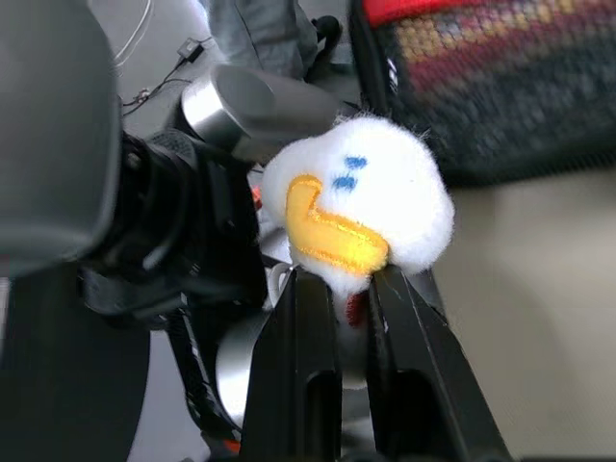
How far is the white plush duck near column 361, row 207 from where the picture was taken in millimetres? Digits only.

81

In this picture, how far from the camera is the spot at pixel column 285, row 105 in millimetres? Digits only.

309

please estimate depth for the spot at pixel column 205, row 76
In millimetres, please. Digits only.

272

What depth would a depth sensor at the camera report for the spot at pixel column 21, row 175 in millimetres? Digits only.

92

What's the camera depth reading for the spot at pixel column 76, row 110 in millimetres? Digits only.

111

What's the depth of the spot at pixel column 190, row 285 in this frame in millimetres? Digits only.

163

